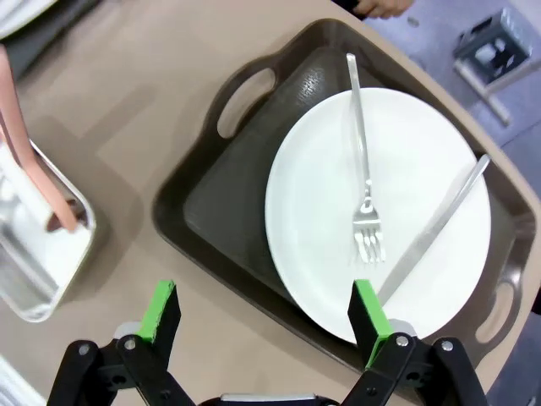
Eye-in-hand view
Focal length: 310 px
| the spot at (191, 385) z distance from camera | 26.3 cm |
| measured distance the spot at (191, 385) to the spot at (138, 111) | 28.0 cm |
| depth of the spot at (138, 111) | 28.2 cm |
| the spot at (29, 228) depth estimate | 25.4 cm |
